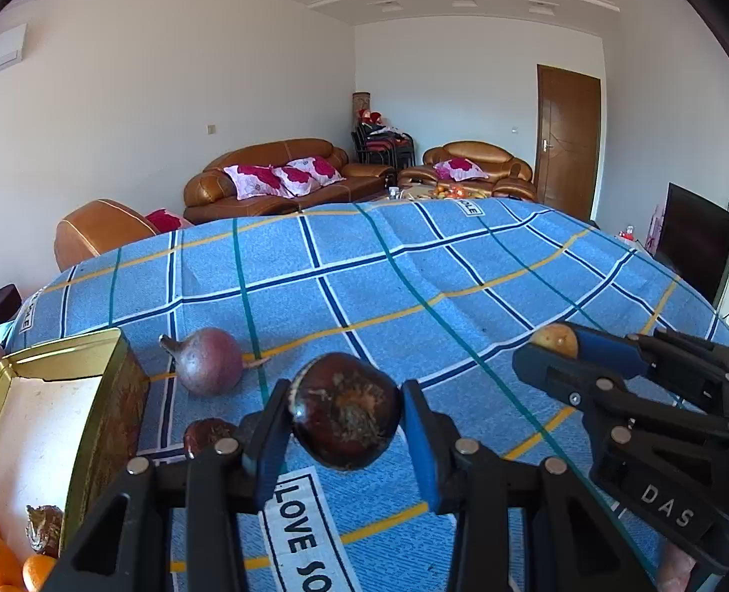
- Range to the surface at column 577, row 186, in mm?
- 3183 mm
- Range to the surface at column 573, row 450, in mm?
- 142 mm
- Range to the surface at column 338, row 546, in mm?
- 109 mm
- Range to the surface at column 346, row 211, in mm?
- 360 mm
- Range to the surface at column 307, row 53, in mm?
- 2829 mm
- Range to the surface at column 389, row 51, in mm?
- 3307 mm
